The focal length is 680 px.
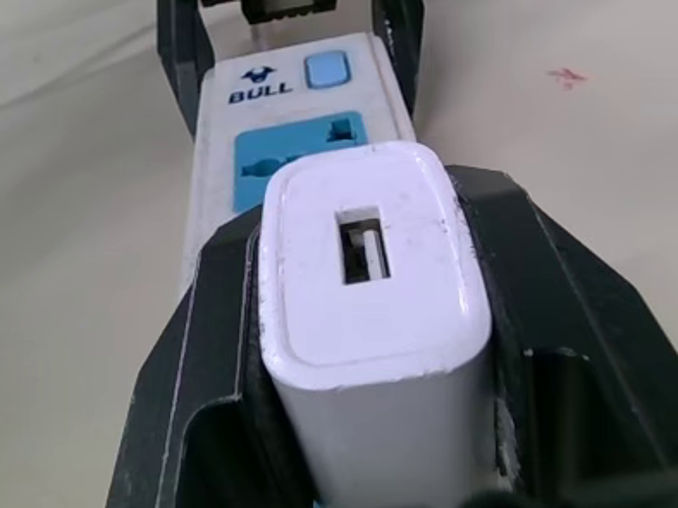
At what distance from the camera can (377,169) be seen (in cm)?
8.5

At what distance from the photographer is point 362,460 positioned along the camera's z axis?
7.0 cm

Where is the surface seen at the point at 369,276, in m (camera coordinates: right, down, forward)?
(0.003, 0.002, 0.078)

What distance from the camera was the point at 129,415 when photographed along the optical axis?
6.5 cm

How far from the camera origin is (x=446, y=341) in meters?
0.07

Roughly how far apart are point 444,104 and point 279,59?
55mm

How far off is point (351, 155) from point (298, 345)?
0.03 meters

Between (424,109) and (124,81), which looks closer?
(424,109)

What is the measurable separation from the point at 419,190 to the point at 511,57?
0.545 ft

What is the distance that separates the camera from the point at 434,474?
0.07 metres

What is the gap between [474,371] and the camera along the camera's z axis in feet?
0.22

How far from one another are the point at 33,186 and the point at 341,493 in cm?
21.2

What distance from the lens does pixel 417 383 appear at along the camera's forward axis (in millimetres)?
64

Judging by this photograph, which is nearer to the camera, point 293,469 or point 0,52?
point 293,469

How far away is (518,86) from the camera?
21.6 centimetres

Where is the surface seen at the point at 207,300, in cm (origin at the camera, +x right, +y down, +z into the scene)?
(-1.5, 0.5, 7.6)

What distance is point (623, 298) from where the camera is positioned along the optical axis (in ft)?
0.22

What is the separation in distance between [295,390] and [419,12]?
0.18 metres

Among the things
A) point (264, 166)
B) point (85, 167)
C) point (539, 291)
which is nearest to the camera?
point (539, 291)

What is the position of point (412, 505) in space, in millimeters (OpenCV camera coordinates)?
(8, 27, 75)

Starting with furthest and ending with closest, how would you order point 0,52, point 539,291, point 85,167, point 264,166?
point 0,52 > point 85,167 > point 264,166 > point 539,291
